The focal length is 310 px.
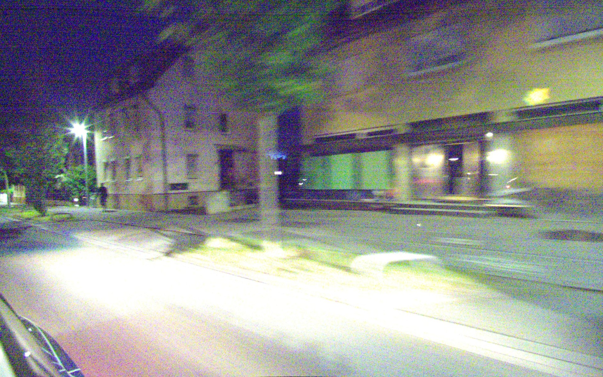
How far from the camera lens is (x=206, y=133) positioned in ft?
67.9

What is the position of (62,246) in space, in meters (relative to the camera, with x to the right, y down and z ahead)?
(-6.82, 1.66, 9.10)

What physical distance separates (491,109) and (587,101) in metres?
2.35

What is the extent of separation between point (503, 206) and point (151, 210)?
55.4ft

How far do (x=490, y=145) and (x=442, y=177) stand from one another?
526 cm

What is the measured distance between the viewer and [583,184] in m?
8.17

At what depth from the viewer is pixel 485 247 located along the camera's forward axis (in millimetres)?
6038

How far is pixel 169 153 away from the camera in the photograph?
18.7 meters

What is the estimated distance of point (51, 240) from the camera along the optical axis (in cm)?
1040

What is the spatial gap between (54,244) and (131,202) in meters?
10.8

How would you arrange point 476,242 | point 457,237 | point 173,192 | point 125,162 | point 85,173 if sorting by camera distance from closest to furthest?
point 476,242, point 457,237, point 173,192, point 125,162, point 85,173

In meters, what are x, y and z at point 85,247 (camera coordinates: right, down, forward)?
(-5.89, 1.63, 8.72)

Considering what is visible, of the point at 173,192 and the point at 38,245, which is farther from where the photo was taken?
the point at 173,192

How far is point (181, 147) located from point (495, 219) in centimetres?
1676

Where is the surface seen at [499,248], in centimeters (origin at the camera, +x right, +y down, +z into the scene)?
(380, 112, 588)

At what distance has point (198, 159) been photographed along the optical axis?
20.2 metres

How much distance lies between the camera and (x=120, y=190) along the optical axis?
21.1 m

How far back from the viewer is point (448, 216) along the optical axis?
10.0 m

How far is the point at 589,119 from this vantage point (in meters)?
8.01

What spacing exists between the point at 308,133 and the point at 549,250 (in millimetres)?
10686

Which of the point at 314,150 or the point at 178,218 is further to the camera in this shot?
the point at 178,218

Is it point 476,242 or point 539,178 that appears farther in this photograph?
point 539,178

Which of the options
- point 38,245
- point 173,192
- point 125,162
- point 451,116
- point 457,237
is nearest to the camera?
point 457,237
